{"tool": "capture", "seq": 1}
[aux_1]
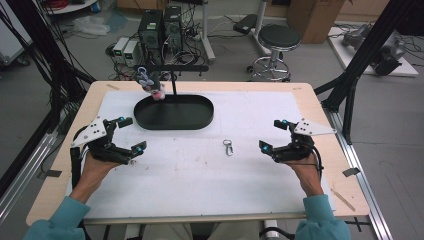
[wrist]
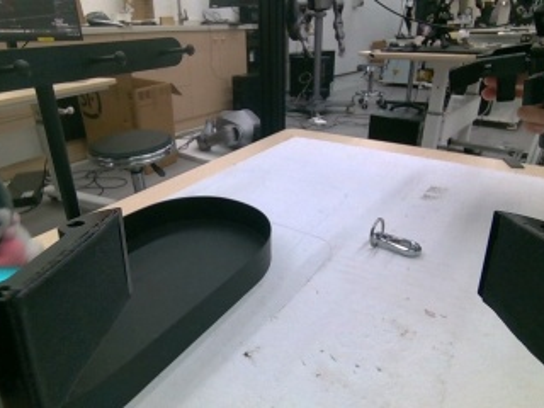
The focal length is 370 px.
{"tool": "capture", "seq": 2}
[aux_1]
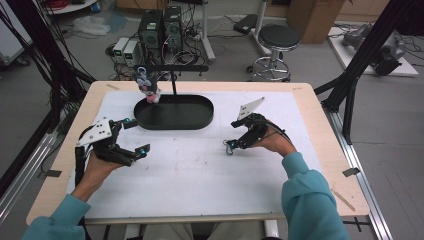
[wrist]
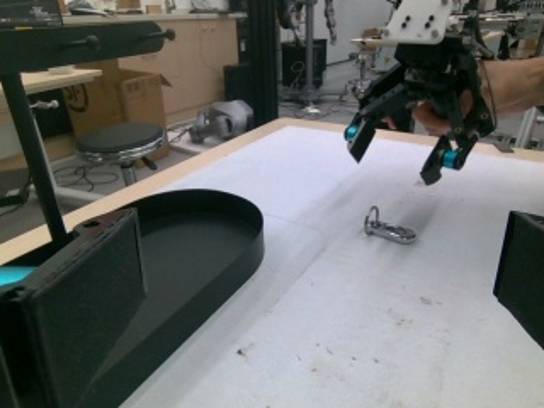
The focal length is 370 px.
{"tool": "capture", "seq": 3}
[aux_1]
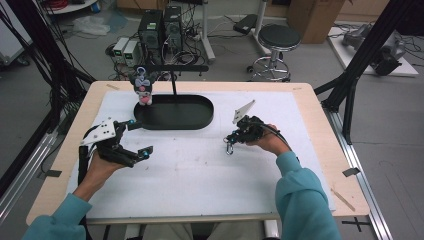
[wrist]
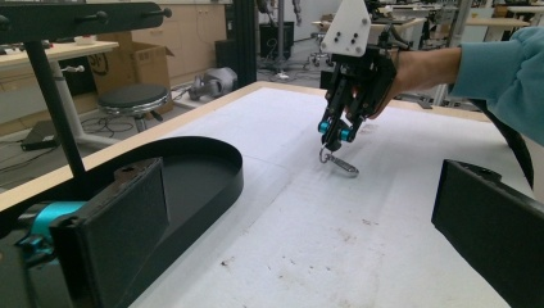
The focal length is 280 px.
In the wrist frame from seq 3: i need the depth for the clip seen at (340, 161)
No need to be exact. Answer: 365mm
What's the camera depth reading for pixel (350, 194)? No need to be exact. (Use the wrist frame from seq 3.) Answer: 324mm
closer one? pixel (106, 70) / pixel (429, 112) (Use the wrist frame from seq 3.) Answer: pixel (429, 112)
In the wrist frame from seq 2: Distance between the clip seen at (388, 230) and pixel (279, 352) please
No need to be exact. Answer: 179mm
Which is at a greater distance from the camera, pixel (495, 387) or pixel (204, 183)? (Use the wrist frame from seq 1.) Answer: pixel (204, 183)
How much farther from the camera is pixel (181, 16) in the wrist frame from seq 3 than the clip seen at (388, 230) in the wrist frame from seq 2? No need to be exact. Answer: 2476mm
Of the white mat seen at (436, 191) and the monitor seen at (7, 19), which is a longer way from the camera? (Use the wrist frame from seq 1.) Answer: the monitor
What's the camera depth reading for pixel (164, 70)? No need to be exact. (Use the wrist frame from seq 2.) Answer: 2900mm
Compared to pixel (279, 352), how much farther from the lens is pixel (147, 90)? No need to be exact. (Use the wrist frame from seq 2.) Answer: 1912mm
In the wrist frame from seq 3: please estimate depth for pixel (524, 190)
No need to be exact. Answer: 332mm
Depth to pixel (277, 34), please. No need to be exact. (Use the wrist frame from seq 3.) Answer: 3600mm
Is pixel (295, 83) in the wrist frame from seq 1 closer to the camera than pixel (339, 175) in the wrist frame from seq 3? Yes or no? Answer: no
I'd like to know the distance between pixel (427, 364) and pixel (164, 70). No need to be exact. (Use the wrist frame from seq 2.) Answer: 3053mm
